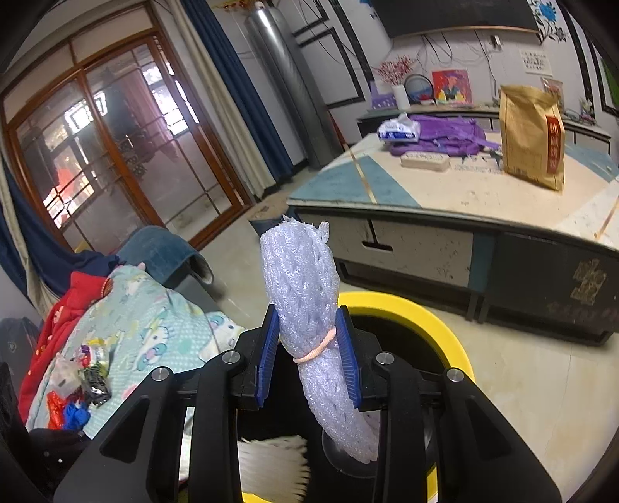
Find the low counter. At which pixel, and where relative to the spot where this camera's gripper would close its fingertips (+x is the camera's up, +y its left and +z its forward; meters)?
(444, 193), offset (0.185, -0.334, 0.368)

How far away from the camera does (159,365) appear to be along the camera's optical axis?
0.211 metres

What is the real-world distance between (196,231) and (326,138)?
1.496 m

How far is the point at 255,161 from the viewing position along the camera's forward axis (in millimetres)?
1923

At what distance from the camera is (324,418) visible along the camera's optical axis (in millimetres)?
104

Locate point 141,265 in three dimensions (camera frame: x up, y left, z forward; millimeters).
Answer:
(-49, 735, 865)

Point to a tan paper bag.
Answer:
[532, 135]

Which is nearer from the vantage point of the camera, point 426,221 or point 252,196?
point 426,221

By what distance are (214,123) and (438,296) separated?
2.057 meters

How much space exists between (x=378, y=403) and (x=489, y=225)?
491mm

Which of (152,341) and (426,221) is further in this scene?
(426,221)

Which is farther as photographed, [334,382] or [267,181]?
[267,181]

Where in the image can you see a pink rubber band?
(316, 350)

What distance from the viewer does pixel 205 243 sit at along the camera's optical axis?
78.23 inches

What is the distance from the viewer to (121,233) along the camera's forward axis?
1497mm

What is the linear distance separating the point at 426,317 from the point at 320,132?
2.166 metres

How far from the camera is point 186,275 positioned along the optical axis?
99.5 centimetres

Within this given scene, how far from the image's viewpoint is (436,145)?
652mm

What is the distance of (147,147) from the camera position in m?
1.514

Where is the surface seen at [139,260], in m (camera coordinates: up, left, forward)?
(-0.028, 0.788, 0.915)
